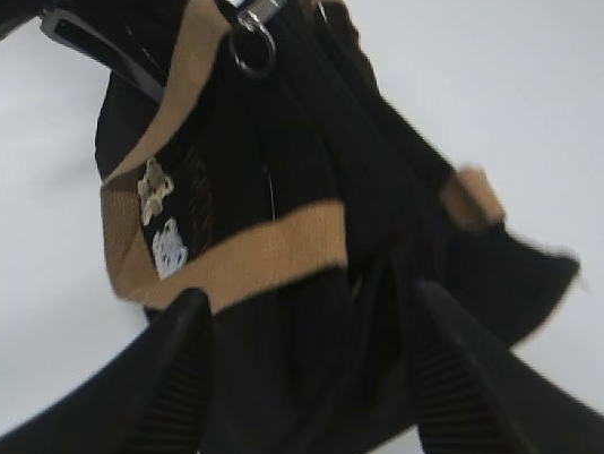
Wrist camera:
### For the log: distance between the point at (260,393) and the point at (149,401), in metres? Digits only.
0.167

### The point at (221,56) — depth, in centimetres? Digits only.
25.8

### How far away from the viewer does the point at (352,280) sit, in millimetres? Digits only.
221

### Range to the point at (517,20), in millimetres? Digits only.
562

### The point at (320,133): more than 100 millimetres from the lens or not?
Yes

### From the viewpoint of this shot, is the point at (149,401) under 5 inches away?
Yes

